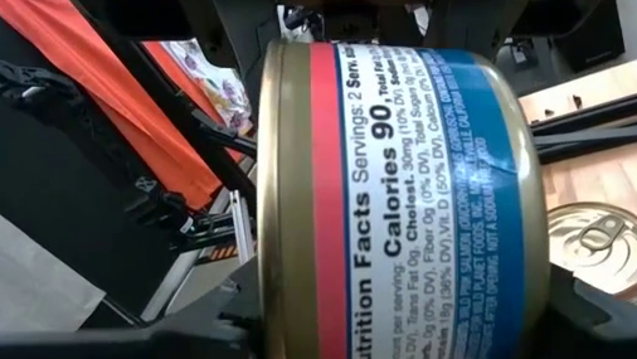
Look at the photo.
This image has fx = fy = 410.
pixel x=306, y=226 camera range = 6.6cm
deeper of pixel x=441, y=121 and pixel x=623, y=110 = pixel x=623, y=110
pixel x=91, y=307 behind pixel x=345, y=233 (depth) = 188.5cm
